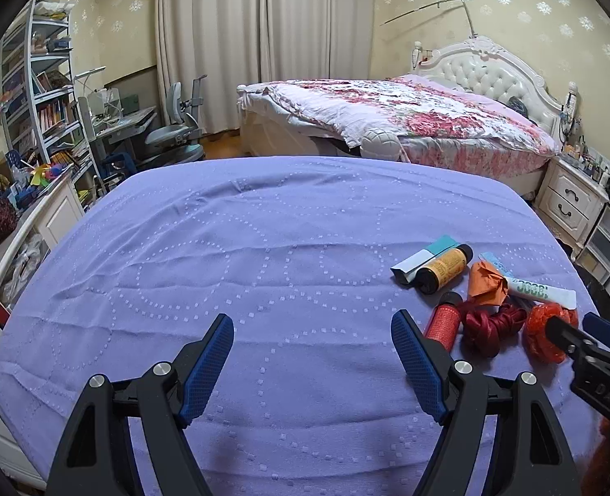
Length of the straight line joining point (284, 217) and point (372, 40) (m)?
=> About 3.382 m.
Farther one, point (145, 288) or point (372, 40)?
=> I'd go with point (372, 40).
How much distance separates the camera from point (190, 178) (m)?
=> About 0.361 m from the camera.
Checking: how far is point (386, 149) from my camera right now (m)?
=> Roughly 0.489 m.
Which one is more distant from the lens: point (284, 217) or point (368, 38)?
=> Point (368, 38) is more distant.
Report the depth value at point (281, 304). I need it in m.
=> That's 0.186 m.
